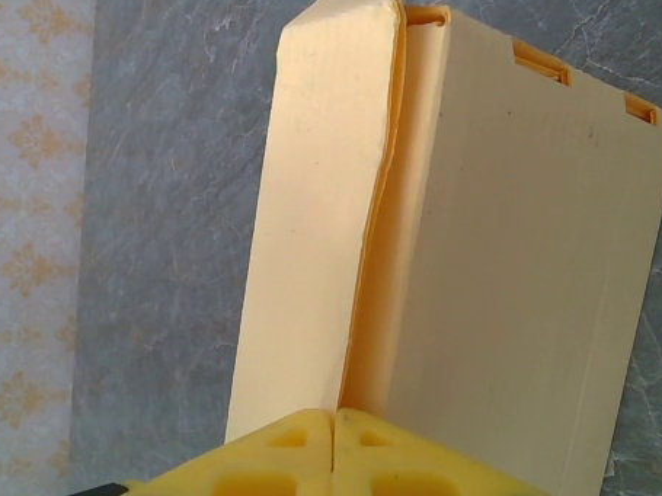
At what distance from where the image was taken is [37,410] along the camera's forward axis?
2.090 feet

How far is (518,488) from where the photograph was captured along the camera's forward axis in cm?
6.8

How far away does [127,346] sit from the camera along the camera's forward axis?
0.46 metres

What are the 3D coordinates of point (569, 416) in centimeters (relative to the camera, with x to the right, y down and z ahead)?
(5.9, 4.2, 14.1)

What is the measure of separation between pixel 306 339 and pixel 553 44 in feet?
0.44

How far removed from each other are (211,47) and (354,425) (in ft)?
1.10

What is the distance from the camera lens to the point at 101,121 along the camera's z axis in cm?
54.8

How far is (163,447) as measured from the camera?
0.40m

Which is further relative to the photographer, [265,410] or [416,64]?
[265,410]

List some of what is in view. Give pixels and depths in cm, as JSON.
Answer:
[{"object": "box", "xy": [520, 245], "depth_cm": 11.3}]

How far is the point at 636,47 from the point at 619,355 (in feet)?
0.29

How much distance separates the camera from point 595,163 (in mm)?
125

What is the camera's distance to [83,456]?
1.775ft

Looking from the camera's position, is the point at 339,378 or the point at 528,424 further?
the point at 528,424

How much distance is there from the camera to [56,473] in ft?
2.14

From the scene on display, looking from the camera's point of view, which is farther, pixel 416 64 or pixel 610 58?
pixel 610 58

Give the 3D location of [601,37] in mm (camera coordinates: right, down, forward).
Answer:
(81, -63, 166)

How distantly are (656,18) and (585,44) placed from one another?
0.02m
